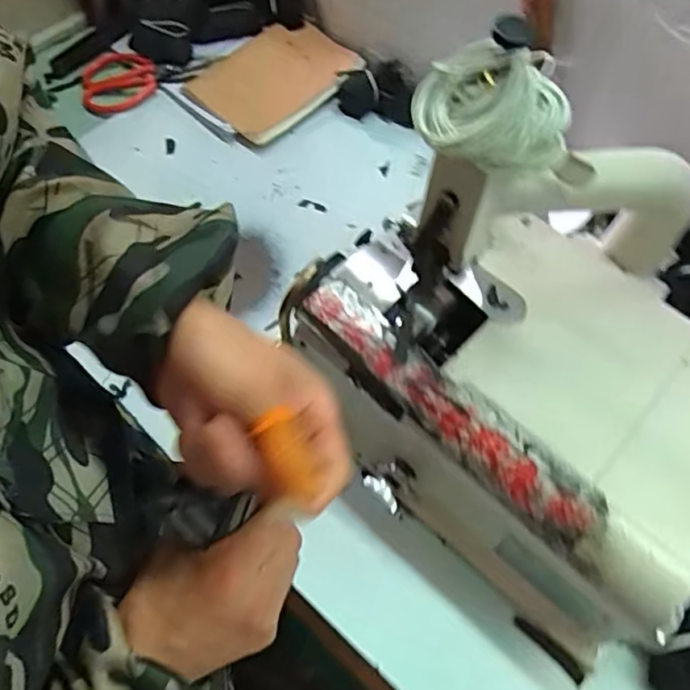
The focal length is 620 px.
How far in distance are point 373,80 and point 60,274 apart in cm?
55.3

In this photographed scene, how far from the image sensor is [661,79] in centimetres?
57.2

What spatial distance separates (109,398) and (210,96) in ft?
1.707

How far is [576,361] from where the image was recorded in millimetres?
484

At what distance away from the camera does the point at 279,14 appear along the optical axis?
0.836 metres

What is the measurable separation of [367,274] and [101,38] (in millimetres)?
583

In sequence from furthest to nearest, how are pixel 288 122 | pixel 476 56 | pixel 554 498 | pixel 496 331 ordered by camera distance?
pixel 288 122, pixel 496 331, pixel 554 498, pixel 476 56

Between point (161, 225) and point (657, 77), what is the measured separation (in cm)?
48.5

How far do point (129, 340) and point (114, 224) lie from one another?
2.81 inches

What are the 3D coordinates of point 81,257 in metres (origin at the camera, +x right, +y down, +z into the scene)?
(-0.142, -0.047, 0.333)

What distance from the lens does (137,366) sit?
0.325m

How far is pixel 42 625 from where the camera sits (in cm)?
26.4

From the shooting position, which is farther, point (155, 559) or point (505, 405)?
point (505, 405)

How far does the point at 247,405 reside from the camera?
28.5 cm

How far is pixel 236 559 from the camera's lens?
0.325 metres

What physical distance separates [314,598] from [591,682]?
0.764 feet

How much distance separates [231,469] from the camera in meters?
0.289

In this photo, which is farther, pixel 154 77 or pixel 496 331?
pixel 154 77

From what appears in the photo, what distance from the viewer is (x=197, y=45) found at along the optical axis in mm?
803

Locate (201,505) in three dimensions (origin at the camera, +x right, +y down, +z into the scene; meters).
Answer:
(-0.074, 0.083, 0.321)

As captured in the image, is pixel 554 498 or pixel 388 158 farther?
pixel 388 158

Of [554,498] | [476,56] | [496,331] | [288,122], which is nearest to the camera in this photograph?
[476,56]

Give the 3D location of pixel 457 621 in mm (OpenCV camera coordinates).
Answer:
(94, 231, 517)
